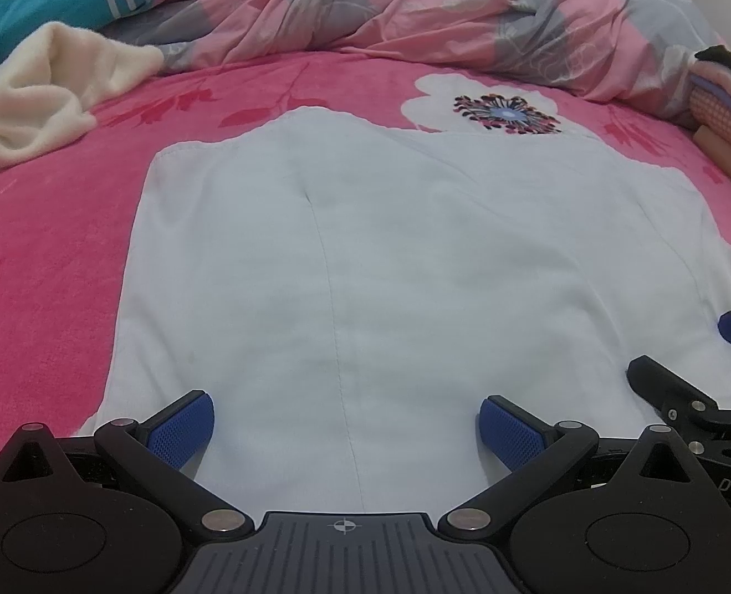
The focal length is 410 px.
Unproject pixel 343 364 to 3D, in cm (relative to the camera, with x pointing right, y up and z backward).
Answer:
(-0.8, -2.5, -15.0)

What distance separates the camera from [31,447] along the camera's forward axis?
67 millimetres

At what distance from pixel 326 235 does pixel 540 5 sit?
1.766ft

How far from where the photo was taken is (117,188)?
9.93 inches

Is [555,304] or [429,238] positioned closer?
[555,304]

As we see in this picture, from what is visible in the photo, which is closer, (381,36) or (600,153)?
(600,153)

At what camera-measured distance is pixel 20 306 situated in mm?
164

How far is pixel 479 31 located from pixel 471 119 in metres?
0.22

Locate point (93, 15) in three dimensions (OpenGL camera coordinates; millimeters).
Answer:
(-359, 384, -370)

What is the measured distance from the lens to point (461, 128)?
36.8 centimetres

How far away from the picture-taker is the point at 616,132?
0.43m

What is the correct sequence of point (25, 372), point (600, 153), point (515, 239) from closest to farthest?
1. point (25, 372)
2. point (515, 239)
3. point (600, 153)

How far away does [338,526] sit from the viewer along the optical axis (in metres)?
0.06

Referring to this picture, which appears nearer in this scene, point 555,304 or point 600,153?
point 555,304

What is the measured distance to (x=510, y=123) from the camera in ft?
1.27

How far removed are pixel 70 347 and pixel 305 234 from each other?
123 millimetres

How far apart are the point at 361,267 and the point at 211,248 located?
0.07 m

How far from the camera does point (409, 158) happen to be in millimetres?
231

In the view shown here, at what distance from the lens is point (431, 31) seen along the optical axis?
48.3cm

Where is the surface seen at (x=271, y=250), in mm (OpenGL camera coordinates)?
(-43, 22, -186)

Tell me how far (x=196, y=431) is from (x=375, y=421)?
0.195 feet

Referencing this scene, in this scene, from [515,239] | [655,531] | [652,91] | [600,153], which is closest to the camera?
[655,531]

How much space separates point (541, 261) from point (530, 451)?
0.371 feet
